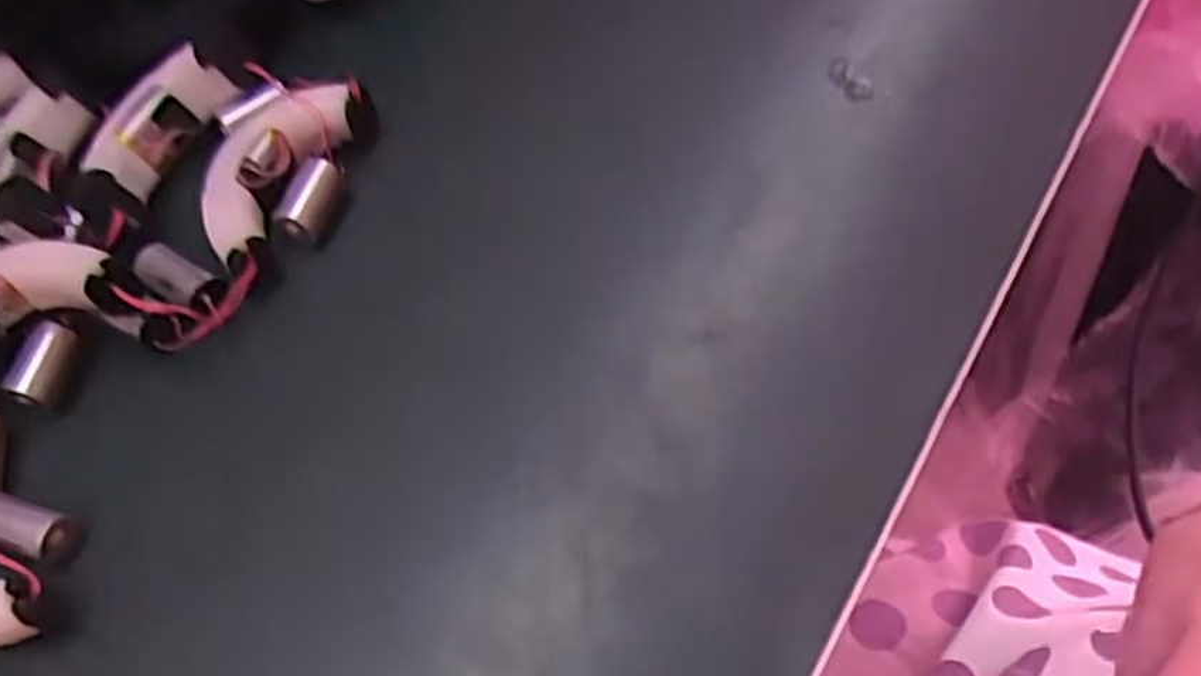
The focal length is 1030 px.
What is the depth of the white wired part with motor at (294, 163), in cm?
25.8
